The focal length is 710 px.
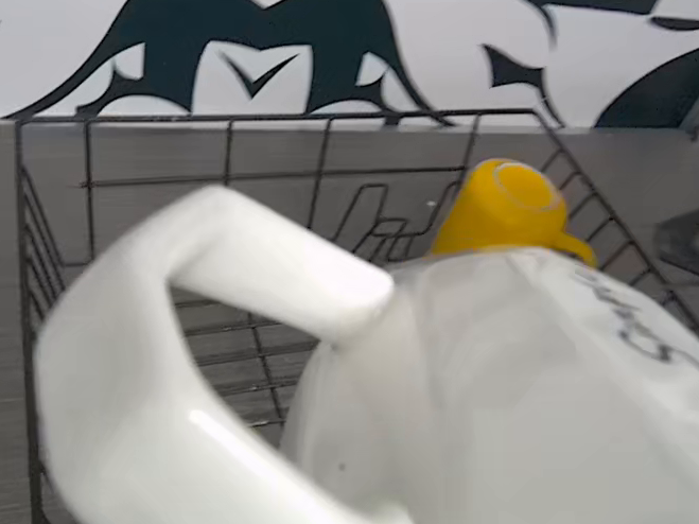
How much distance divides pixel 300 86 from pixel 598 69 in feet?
1.195

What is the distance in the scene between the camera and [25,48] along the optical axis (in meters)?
0.632

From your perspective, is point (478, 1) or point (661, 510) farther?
point (478, 1)

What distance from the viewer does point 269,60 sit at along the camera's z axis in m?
0.726

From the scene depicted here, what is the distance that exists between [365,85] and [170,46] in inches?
8.67

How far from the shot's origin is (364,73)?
774 mm

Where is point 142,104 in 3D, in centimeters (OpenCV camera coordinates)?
(-21.7, -15.4, 71.1)

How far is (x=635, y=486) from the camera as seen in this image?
0.069 metres

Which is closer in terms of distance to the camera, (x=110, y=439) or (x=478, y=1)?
(x=110, y=439)

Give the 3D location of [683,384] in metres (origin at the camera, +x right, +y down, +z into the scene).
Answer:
(0.039, 0.013, 0.090)

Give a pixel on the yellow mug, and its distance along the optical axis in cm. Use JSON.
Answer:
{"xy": [502, 217], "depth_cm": 54.4}

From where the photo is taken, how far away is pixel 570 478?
0.071 m

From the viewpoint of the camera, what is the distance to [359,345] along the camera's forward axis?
4.33 inches

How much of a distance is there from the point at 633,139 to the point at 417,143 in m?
0.291

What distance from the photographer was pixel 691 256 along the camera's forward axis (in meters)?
0.311

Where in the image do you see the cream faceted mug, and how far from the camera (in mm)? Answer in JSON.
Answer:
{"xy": [650, 510], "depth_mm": 66}

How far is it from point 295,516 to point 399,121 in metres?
0.796

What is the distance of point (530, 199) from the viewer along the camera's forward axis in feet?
1.826
